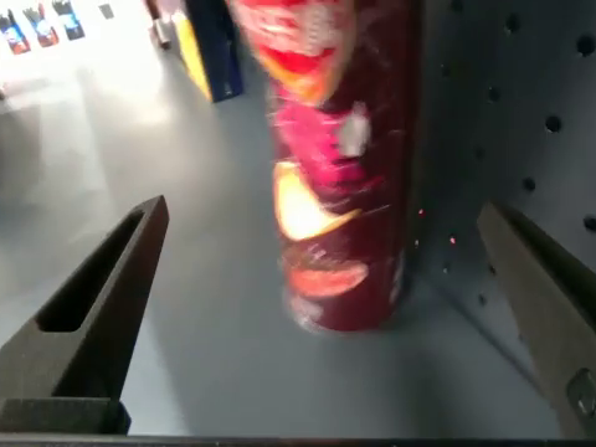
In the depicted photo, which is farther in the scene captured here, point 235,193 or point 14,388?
point 235,193

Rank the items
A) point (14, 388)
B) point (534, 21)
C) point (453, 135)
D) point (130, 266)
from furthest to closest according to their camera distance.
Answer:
point (453, 135)
point (534, 21)
point (130, 266)
point (14, 388)

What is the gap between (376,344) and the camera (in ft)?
0.75

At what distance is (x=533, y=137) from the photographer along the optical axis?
0.14 meters

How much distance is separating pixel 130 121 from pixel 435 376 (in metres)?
0.36

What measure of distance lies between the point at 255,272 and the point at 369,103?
0.544 feet

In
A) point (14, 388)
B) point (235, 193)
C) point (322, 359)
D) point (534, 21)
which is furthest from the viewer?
point (235, 193)

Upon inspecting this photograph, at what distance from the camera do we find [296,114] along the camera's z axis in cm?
13.3

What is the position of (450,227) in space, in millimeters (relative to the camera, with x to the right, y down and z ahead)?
(79, 2, 209)

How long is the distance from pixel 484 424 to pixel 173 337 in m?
0.18

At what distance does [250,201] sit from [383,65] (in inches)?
7.85

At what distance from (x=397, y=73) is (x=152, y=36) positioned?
20.49 inches

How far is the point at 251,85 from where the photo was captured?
406mm

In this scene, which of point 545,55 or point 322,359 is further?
point 322,359

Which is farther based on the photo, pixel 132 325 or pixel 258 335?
pixel 258 335

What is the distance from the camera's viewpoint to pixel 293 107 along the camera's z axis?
0.431ft

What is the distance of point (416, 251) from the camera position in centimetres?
24.7

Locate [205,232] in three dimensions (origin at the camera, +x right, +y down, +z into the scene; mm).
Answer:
(-67, 7, 295)

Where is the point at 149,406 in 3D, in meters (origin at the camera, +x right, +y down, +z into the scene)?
(-0.080, 0.099, 0.219)

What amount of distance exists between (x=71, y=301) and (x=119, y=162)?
1.008 ft

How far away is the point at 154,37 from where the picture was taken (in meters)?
0.55

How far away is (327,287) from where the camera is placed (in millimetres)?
190

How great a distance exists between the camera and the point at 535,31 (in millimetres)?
128
